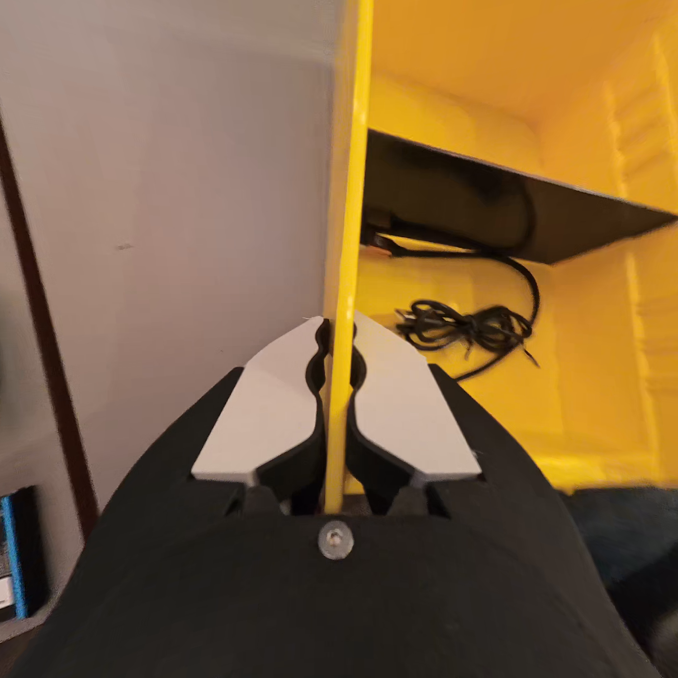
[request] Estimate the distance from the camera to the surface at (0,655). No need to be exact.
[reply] 14 cm.
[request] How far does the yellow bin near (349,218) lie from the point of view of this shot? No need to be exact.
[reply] 9 cm.
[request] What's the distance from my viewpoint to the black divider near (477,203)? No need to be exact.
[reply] 16 cm.
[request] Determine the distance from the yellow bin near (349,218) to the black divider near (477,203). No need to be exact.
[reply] 10 cm.
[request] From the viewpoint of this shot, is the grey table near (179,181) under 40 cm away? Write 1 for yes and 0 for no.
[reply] 1
